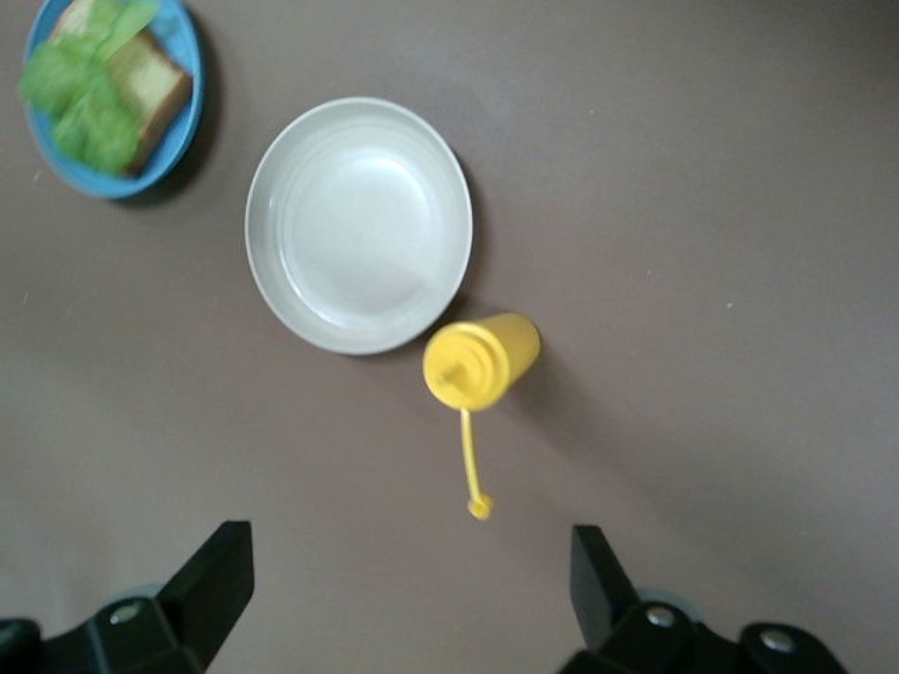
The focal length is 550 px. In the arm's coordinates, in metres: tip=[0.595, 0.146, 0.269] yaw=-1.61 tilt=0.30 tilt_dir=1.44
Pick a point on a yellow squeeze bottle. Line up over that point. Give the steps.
Yellow squeeze bottle: pixel (475, 358)
Where the gripper would land: (537, 384)
Offset right in the image: about -0.013 m
Offset up in the image: about 0.039 m
Image right, in the arm's axes = (cos(yaw), sin(yaw)) = (cos(-1.61), sin(-1.61)) = (-0.039, -0.999)
Image up, in the arm's axes = (-sin(yaw), cos(yaw)) = (0.999, -0.039)
Move = offset right * image right + offset up * image up = -0.013 * (-0.039, -0.999) + 0.039 * (0.999, -0.039) = (0.039, 0.011) m
Target = tip + move = (0.595, 0.146) + (0.039, 0.011) = (0.634, 0.157) m
Distance to move = sqrt(0.039^2 + 0.011^2) = 0.041 m
Lined up before moving (within 0.02 m)? 0.041 >= 0.02, so no
